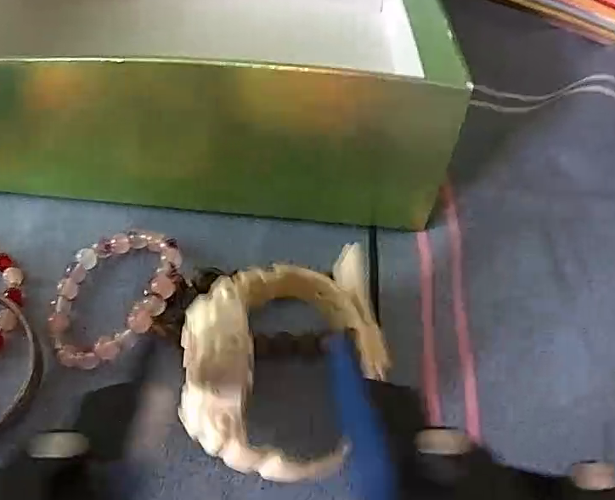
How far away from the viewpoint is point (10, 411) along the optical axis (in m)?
0.150

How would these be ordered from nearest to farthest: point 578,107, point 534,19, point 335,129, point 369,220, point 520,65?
point 335,129 → point 369,220 → point 578,107 → point 520,65 → point 534,19

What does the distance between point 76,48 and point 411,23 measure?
0.201 metres

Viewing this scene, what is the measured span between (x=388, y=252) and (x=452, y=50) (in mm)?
83

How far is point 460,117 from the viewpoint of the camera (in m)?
0.170

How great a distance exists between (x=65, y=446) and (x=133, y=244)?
0.134m

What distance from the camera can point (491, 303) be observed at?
199 mm

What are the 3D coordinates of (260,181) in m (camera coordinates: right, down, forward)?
(-0.018, -0.026, 0.198)

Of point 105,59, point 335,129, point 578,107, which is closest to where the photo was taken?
point 105,59

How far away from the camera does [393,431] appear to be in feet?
0.280

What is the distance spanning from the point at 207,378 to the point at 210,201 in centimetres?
9.5

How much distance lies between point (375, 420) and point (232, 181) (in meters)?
0.130

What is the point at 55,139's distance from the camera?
0.600 feet

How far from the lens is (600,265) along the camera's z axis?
215mm

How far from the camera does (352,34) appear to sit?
0.318 m

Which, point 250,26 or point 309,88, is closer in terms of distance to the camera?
point 309,88

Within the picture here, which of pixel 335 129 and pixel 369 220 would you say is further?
pixel 369 220

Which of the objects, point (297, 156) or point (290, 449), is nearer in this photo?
point (290, 449)

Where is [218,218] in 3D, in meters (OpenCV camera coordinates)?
(-0.037, -0.013, 0.215)

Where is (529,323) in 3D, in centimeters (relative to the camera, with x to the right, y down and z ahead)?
(8.9, 3.0, 19.5)

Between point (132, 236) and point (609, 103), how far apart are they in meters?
0.287

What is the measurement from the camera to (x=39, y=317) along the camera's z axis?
0.581ft

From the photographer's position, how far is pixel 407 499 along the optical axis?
71 millimetres
